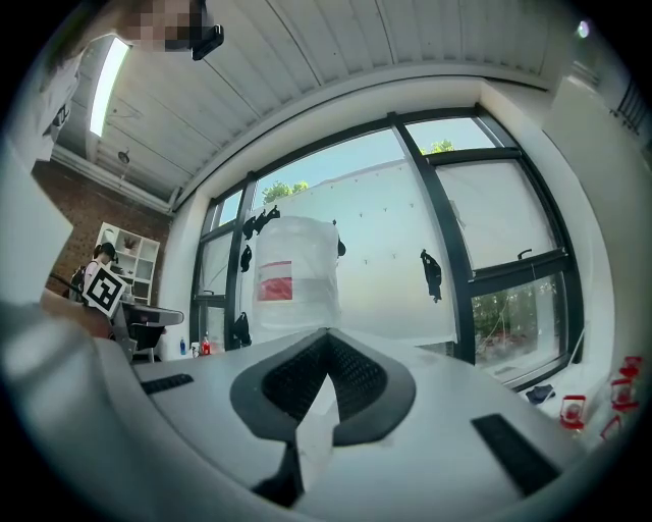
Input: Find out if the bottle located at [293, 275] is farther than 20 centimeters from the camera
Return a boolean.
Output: True
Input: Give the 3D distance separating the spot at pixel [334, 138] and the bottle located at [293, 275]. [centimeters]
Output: 161.0 centimeters
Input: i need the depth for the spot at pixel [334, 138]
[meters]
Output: 1.364 meters
